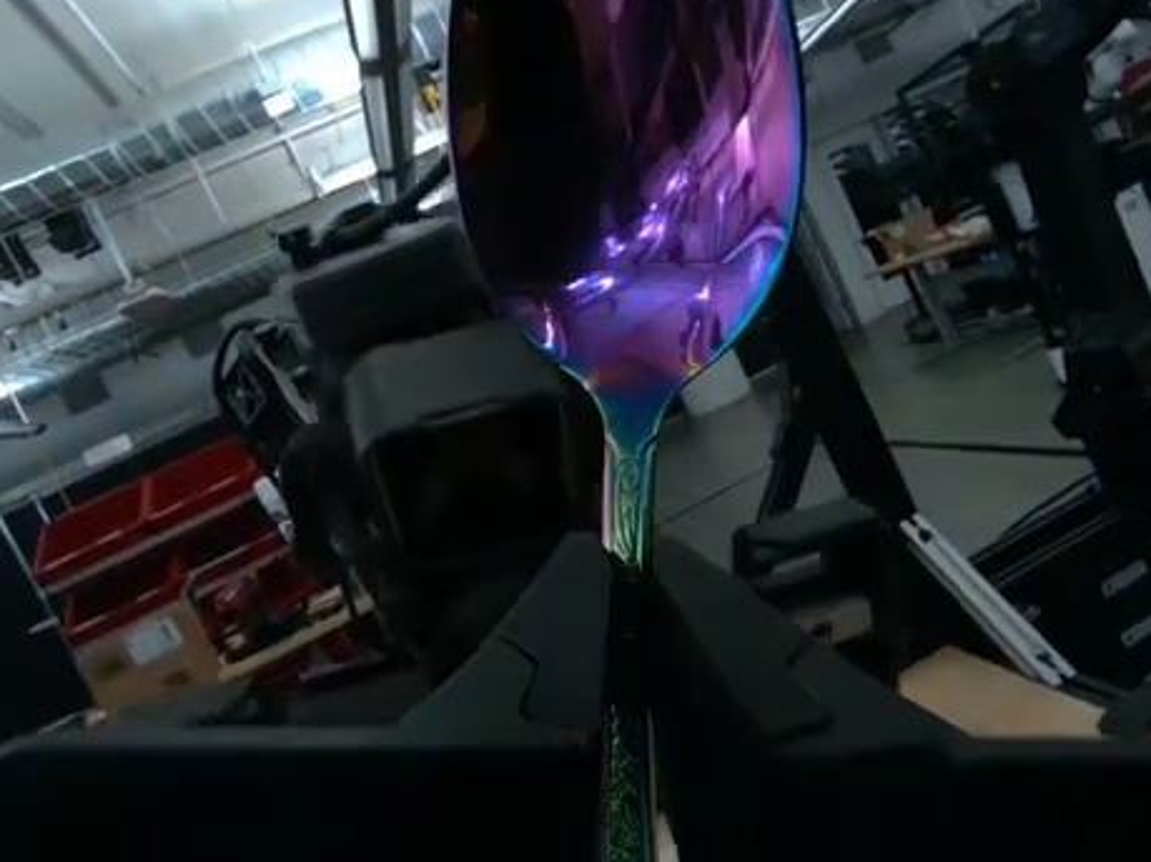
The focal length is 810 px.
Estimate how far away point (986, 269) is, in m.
4.956
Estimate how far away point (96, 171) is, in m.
3.738
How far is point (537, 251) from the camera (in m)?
0.104
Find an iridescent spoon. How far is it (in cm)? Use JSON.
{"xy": [623, 81], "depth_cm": 9.7}
